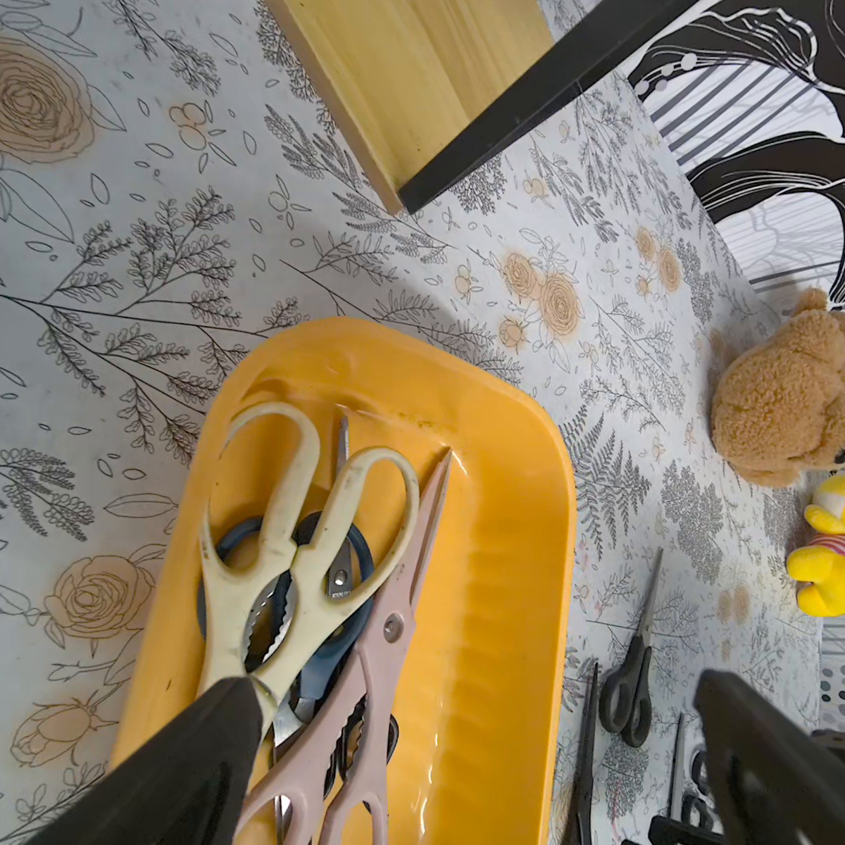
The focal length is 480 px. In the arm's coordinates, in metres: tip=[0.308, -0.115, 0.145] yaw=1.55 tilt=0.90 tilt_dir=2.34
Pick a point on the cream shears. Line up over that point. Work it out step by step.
Cream shears: at (317, 586)
Where the gripper would land: (271, 599)
Error right in the image ~ 0.014 m
Error up in the image ~ 0.003 m
Image right, in the arm's axes = (cos(yaw), sin(yaw)) = (cos(1.55), sin(1.55)) = (0.021, 1.000)
Image up, in the arm's axes = (-sin(yaw), cos(yaw)) = (-1.000, 0.021)
Move = error right * image right + error up * image up = 0.014 * (0.021, 1.000) + 0.003 * (-1.000, 0.021) = (-0.003, 0.014) m
New position = tip + move = (0.308, -0.115) + (-0.003, 0.014) = (0.305, -0.101) m
Length of the move = sqrt((-0.003)**2 + 0.014**2) = 0.014 m
Lined up before the move (within 0.02 m)? 0.014 < 0.02, so yes
